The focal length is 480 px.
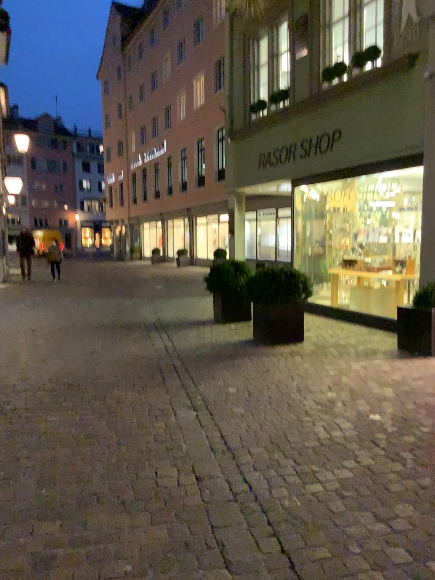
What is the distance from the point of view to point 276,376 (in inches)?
178

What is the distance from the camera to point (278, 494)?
2455 mm

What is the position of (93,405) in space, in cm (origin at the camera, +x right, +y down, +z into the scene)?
(-96, 94, 371)

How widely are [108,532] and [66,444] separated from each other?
1.00m

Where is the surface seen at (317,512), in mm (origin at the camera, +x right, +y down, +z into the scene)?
(480, 1090, 2291)

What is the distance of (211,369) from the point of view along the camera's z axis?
4.78 m

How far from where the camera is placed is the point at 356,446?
2988 millimetres

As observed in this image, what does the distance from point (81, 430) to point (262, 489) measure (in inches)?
53.1

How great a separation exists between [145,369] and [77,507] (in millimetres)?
2488

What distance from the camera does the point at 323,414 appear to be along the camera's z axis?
3533mm

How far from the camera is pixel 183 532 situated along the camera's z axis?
2.13 m

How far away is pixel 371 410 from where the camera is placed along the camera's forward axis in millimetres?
3590

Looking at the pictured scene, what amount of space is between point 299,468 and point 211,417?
0.97 m

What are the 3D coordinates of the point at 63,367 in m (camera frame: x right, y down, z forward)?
(-1.53, 0.83, 4.79)

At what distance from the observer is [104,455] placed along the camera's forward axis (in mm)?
2846

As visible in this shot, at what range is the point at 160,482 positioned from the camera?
2553 millimetres

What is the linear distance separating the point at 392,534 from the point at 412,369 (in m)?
2.80
